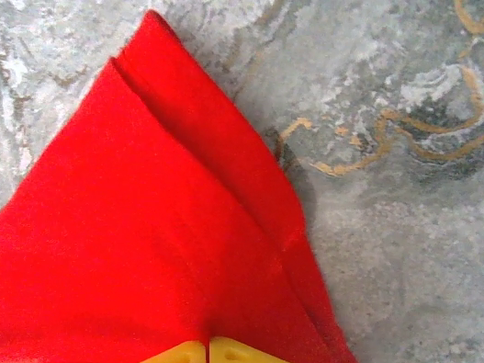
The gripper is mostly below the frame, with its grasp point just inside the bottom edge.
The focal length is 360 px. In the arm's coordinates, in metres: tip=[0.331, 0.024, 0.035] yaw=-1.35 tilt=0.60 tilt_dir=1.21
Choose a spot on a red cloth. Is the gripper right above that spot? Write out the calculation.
Red cloth: pixel (151, 234)
Where the gripper would land: (232, 335)
Offset right in the image ≈ -0.030 m
Offset up in the image ≈ 0.028 m
Image right, in the arm's axes = (cos(yaw), sin(yaw)) = (cos(-1.35), sin(-1.35)) = (0.219, -0.976)
Image up, in the arm's axes = (-sin(yaw), cos(yaw)) = (0.976, 0.219)
Move = offset right · image right + offset up · image up = -0.030 · (0.219, -0.976) + 0.028 · (0.976, 0.219) = (0.021, 0.035) m
New position = tip + move = (0.331, 0.024) + (0.021, 0.035) = (0.352, 0.059) m
Distance to move = √(0.021² + 0.035²) = 0.041 m
Lined up (within 0.02 m)? 0.041 ≥ 0.02, so no
